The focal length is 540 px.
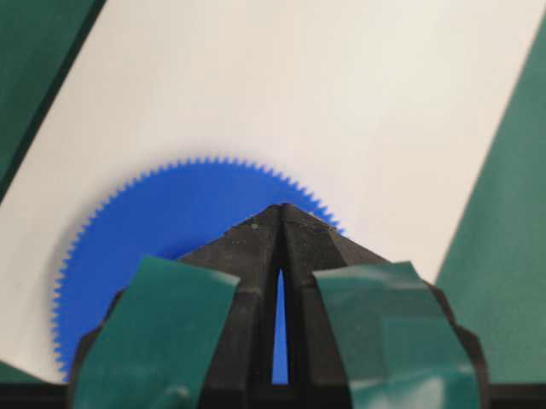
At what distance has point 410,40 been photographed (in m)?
0.299

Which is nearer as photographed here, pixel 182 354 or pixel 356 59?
pixel 182 354

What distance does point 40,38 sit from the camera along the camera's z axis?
0.950 feet

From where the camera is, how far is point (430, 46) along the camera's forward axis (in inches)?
11.77

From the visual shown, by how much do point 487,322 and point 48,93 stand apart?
0.264 metres

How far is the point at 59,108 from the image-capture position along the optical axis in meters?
0.284

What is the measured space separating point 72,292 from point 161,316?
8.43 inches

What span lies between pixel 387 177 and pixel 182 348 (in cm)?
23.4

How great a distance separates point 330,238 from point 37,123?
0.222m

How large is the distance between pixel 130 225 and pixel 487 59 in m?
0.214

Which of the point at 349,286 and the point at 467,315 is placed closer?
the point at 349,286

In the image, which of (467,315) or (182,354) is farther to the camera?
(467,315)

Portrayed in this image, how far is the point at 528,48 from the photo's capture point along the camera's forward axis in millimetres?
303

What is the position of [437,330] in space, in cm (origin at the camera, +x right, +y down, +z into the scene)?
(2.3, 1.7, 7.3)

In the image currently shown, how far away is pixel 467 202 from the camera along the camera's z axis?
0.294 m

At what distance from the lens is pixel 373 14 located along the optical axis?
0.299 metres

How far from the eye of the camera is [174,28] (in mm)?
293

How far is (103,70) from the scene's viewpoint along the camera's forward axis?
0.946ft

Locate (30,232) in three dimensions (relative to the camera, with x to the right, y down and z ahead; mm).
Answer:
(-119, 16, 275)

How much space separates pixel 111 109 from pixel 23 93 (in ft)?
0.157

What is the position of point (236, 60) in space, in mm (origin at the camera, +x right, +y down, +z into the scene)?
(-15, -76, 293)
